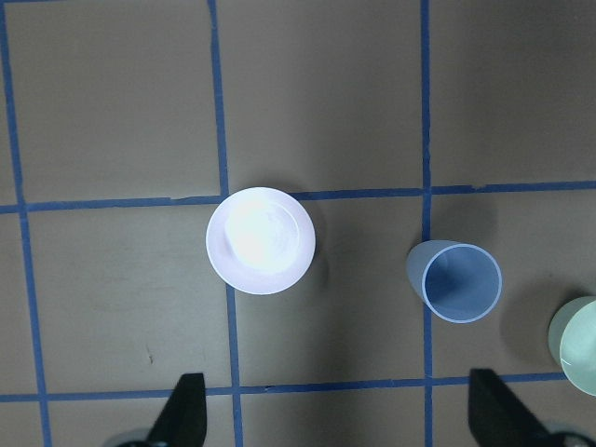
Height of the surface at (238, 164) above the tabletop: 0.0 cm
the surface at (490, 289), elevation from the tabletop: 9.0 cm
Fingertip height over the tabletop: 36.4 cm
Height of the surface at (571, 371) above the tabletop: 1.7 cm
